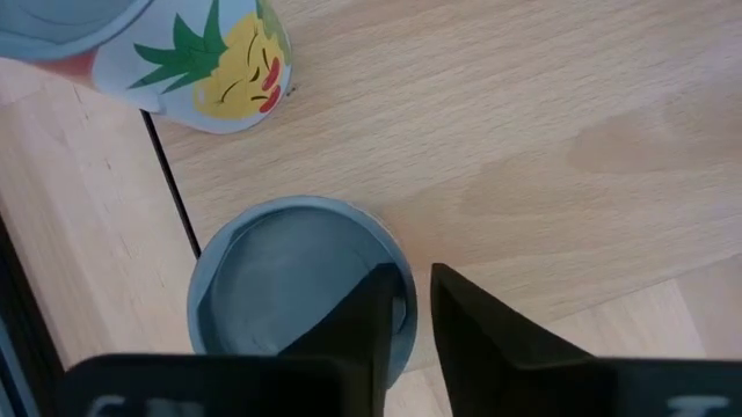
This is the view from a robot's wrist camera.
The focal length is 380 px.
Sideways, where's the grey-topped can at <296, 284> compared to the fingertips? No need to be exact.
left: 3 cm
